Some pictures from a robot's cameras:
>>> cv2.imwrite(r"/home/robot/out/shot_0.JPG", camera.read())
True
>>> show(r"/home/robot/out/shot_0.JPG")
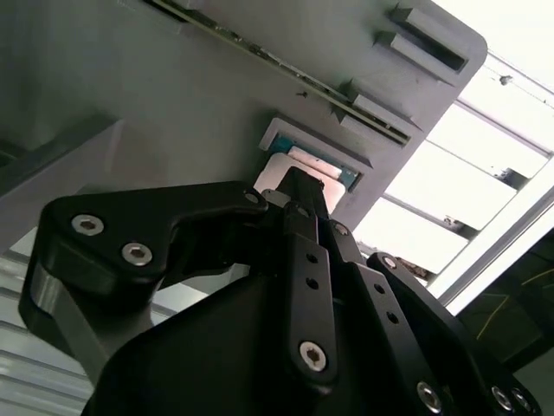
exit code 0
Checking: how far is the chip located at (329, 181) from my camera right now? 17.5 cm
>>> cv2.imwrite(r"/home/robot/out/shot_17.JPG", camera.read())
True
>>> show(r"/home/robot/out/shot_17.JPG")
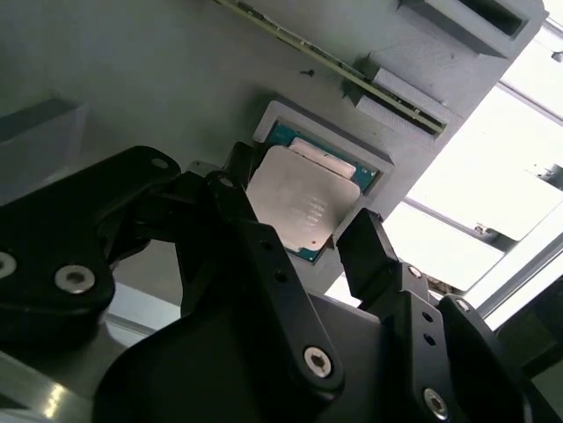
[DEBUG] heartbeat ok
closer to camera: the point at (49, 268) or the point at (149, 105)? the point at (49, 268)
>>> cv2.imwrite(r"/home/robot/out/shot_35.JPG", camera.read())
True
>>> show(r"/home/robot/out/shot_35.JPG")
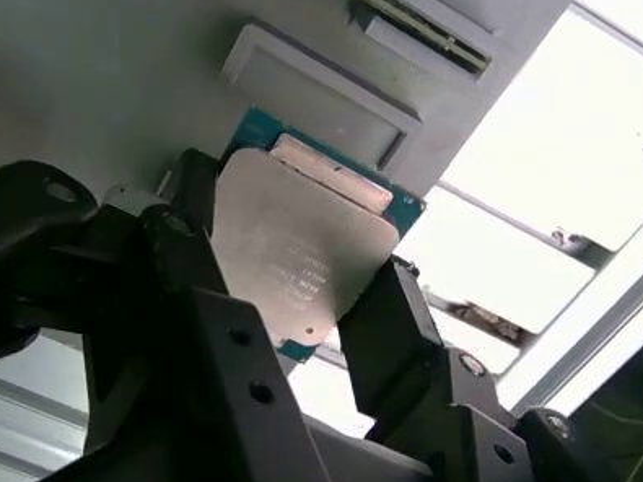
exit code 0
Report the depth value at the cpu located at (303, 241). 14.5 cm
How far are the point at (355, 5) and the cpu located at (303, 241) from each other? 7.5 cm
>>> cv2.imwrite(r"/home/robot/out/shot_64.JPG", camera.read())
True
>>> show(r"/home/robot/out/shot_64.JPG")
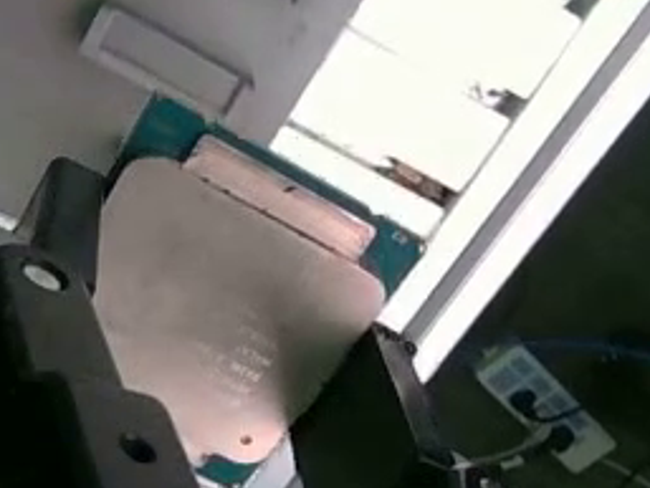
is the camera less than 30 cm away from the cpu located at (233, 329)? yes
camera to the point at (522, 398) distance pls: 140.1 cm
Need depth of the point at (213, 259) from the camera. 14.1 cm
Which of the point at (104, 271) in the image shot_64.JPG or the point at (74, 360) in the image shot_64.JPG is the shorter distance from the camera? the point at (74, 360) in the image shot_64.JPG
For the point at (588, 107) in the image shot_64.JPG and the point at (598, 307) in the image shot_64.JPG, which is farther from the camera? the point at (598, 307) in the image shot_64.JPG
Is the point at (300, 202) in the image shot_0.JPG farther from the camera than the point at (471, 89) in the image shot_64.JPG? no
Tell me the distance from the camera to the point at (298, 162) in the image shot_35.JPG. 13.8 cm
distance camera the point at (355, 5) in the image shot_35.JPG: 18.0 cm
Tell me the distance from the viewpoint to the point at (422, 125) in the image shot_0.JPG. 17.2 cm
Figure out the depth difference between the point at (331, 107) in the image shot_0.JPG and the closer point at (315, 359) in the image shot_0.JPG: 10.6 cm
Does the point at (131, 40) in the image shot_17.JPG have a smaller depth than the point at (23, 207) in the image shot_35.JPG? no
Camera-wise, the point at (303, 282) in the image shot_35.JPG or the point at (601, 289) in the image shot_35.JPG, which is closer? the point at (303, 282) in the image shot_35.JPG
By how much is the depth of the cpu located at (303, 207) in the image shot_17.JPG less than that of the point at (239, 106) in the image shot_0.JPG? 2.3 cm
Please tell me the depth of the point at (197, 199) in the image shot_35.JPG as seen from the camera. 12.6 cm
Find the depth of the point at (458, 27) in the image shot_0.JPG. 14.8 cm
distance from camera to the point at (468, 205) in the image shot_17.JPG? 17.0 cm
